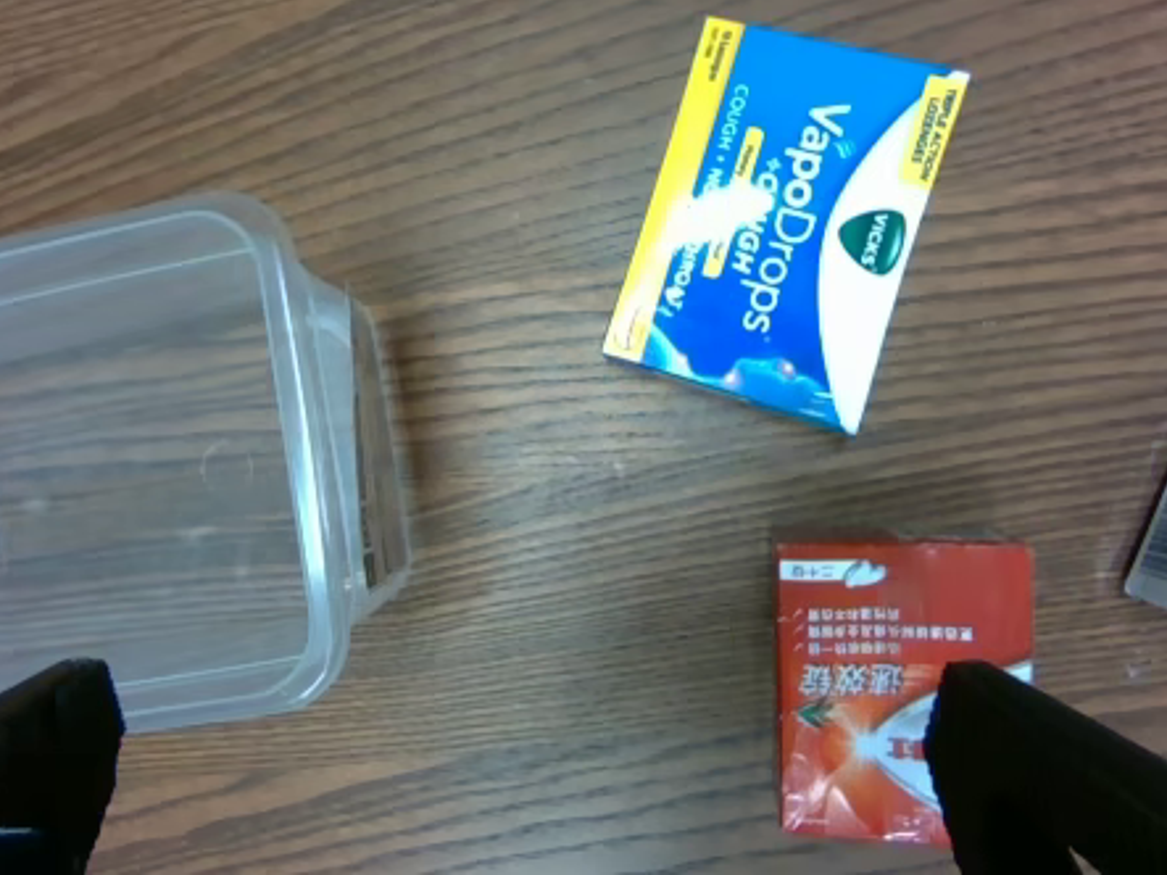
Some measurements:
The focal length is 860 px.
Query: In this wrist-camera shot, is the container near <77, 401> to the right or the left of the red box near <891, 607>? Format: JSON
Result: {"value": "left"}
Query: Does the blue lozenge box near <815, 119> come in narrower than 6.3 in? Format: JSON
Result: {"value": true}
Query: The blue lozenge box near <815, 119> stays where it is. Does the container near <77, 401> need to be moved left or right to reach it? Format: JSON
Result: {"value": "right"}
